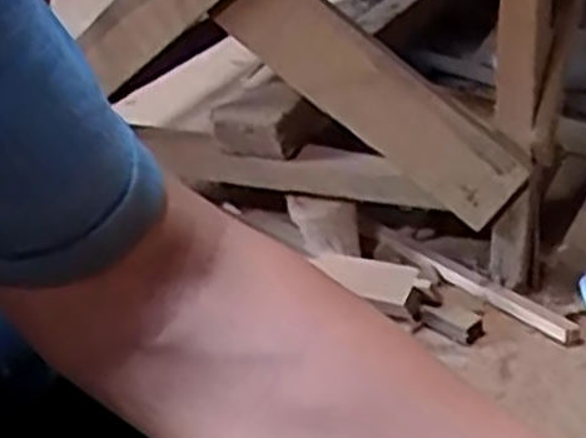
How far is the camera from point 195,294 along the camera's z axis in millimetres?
344

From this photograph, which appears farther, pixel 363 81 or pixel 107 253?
pixel 363 81

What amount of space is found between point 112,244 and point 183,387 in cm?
6.3

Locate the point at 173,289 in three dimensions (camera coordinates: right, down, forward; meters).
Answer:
(-0.045, 0.027, 0.339)

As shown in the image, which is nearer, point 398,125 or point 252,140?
point 398,125

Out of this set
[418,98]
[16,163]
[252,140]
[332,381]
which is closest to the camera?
[16,163]

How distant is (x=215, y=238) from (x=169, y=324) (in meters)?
0.039

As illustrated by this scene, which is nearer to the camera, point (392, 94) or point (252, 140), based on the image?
point (392, 94)

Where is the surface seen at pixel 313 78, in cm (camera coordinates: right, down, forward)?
(2.2, -15.2, 95.2)

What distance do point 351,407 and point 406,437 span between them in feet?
0.077

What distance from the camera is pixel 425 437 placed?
1.062ft

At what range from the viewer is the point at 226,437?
0.336m

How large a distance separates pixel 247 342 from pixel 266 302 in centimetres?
1.8

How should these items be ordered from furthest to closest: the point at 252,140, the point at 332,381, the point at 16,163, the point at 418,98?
the point at 252,140
the point at 418,98
the point at 332,381
the point at 16,163

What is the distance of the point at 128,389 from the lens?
13.64 inches

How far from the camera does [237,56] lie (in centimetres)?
177.6

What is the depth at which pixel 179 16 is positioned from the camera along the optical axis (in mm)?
974

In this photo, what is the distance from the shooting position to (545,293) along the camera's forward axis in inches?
39.36

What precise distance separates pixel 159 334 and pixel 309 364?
0.058m

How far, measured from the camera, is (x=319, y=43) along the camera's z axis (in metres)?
0.934

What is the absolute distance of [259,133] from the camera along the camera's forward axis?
1046 mm

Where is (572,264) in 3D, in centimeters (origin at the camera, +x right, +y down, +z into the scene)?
(33.9, 5.5, 104.8)

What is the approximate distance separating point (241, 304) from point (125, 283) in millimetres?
45
